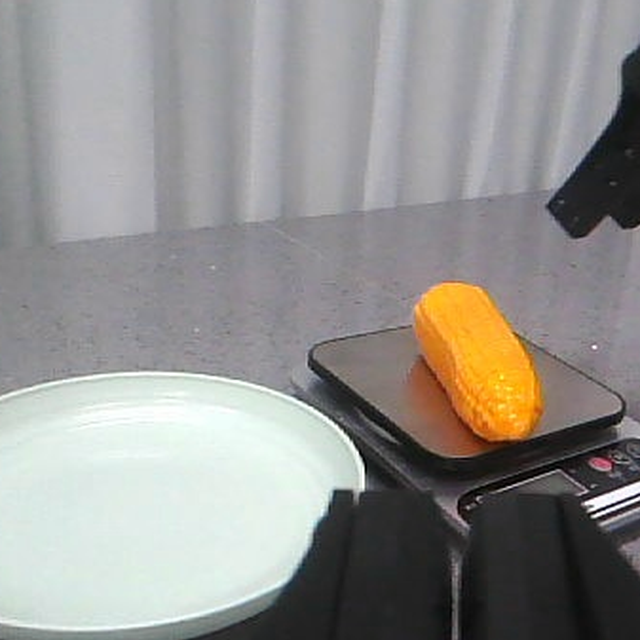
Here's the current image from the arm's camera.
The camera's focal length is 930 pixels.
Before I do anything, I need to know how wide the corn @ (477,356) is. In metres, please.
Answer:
Around 0.045 metres, I'd say.
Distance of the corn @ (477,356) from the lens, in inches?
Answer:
18.1 inches from the camera.
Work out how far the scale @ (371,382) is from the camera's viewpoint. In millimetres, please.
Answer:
About 493 millimetres.
